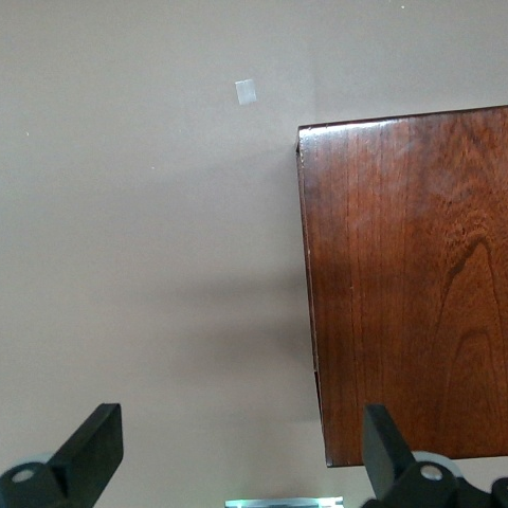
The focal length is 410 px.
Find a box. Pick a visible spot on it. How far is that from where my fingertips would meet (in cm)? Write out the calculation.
Where the fingertips would meet: at (243, 413), depth ≈ 16.4 cm
Box: at (451, 279), depth ≈ 38.2 cm
Forward = object depth − fingertip depth = 38.2 − 16.4 = 21.8 cm
Right of the fingertips ≈ 18.1 cm
Down from the fingertips ≈ -4.2 cm
Total distance = √(forward² + right² + down²) = √(21.8² + 18.1² + (-4.2)²) = 28.6 cm
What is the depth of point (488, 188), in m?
0.365
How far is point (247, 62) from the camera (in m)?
0.545
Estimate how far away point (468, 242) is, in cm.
37.5
